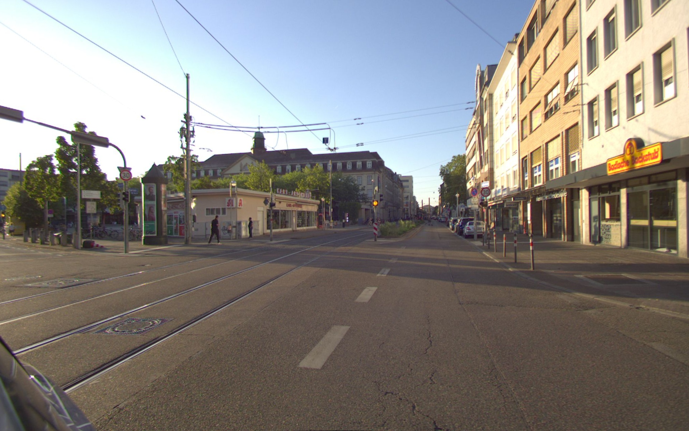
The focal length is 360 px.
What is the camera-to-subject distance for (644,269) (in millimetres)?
9584

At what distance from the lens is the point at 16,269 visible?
12932 millimetres

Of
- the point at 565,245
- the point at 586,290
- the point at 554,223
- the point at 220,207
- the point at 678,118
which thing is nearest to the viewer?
the point at 586,290

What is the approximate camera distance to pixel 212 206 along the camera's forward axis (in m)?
30.2

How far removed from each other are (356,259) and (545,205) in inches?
669

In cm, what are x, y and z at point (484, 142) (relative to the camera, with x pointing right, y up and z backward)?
(1945, 937, -4806)

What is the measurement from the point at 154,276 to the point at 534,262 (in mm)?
12316

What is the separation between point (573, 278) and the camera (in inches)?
357

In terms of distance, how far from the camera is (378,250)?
62.3 feet

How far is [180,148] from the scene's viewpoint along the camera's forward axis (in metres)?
23.6

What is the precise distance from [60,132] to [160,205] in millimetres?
8698

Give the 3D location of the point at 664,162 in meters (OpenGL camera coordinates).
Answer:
(8.21, 1.27, -9.05)

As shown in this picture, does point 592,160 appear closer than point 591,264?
No

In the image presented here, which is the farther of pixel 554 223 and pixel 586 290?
pixel 554 223

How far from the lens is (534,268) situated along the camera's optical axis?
36.2 ft

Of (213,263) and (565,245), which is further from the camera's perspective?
(565,245)

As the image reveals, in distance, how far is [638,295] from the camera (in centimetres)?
693

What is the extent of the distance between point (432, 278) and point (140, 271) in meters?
9.14

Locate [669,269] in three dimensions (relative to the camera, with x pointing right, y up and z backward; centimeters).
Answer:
(873, -140, -945)

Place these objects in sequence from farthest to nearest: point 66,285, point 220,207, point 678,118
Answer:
point 220,207, point 678,118, point 66,285

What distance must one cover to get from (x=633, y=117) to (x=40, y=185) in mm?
39495

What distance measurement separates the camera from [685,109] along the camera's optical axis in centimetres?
1069

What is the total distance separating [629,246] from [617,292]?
338 inches
